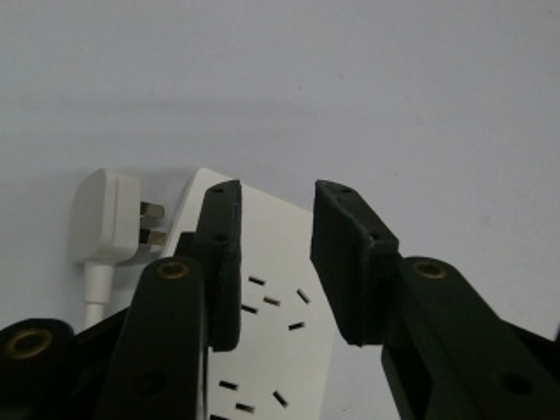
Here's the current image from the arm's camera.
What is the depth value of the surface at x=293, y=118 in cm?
about 22.9 centimeters
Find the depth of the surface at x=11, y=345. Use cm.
about 5.6 centimeters
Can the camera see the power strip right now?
yes
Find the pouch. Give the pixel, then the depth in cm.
I can't spot any pouch.
